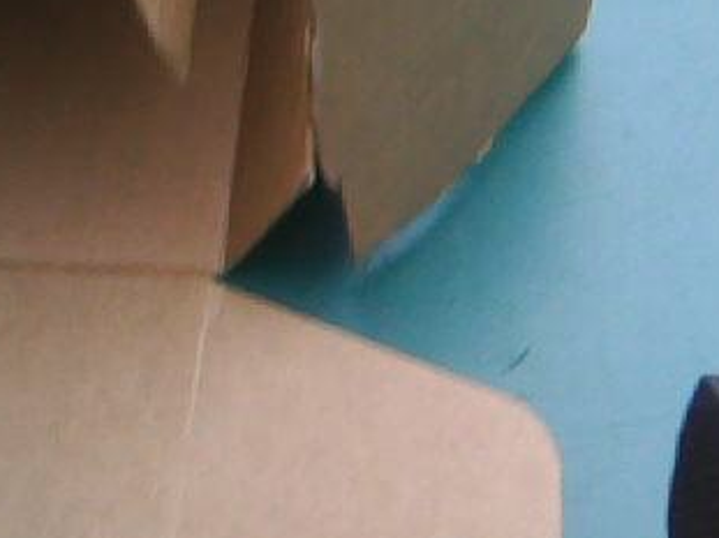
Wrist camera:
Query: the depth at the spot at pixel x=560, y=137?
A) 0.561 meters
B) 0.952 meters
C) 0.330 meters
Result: C) 0.330 meters
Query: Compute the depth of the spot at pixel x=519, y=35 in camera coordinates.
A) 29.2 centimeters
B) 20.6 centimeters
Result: A) 29.2 centimeters
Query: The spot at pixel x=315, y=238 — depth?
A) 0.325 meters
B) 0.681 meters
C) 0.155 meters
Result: A) 0.325 meters
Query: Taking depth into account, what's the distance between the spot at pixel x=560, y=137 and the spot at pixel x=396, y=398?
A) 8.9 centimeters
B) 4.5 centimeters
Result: A) 8.9 centimeters
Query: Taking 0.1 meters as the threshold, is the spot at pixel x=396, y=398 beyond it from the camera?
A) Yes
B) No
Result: A) Yes
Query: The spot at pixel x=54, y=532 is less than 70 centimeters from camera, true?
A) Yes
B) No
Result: A) Yes
